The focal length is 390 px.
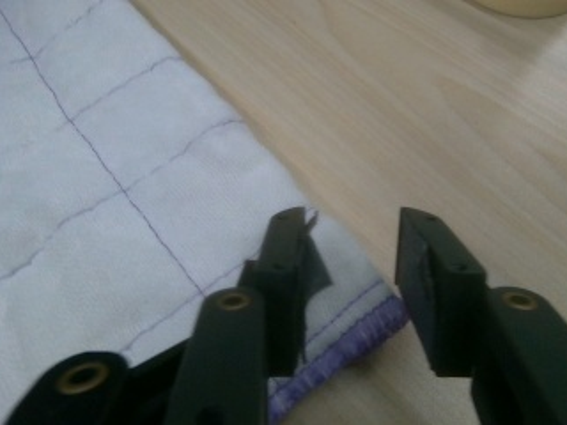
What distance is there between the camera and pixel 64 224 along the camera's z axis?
0.446 ft

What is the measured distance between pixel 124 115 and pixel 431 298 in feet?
0.443

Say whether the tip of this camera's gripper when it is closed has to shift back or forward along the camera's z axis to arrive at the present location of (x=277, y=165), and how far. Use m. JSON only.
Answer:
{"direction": "forward", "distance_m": 0.028}

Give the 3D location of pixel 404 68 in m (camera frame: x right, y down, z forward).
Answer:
(0.052, -0.062, 0.160)

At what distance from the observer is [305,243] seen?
0.092 metres

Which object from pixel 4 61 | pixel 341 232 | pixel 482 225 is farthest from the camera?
pixel 4 61

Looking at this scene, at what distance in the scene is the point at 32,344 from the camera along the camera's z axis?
113mm

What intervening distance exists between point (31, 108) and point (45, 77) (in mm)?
18

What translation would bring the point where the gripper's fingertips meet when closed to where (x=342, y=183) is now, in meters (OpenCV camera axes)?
(0.003, -0.019, 0.027)

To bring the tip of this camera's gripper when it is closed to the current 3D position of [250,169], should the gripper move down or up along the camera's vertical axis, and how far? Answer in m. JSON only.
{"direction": "up", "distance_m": 0.024}

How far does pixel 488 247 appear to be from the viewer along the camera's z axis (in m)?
0.122

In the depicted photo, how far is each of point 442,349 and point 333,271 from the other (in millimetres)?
33

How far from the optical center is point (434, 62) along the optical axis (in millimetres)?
160

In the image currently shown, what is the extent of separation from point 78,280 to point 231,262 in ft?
0.189

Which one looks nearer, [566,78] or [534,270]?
[534,270]

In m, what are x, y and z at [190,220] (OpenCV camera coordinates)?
(-0.026, 0.002, 0.113)

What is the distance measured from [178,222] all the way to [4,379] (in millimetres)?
64

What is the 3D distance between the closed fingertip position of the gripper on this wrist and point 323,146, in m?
0.049

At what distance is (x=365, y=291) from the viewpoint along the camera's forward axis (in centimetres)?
9.5

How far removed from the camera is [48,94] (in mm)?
169

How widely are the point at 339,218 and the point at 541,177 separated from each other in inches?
2.95

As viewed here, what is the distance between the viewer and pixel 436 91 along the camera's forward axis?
0.153m

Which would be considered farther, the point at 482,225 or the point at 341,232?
the point at 482,225

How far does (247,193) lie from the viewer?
11.8cm

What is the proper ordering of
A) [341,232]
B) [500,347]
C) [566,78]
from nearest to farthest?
[500,347] < [341,232] < [566,78]

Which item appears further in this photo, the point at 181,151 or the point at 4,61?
the point at 4,61

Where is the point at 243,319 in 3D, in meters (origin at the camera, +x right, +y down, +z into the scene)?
(-0.007, 0.018, 0.065)
